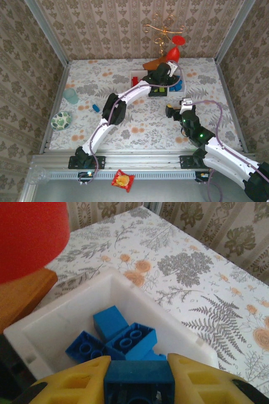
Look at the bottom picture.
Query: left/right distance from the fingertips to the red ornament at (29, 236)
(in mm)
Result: It's 41 millimetres to the left.
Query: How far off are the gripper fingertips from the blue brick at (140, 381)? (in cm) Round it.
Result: The gap is 2 centimetres.
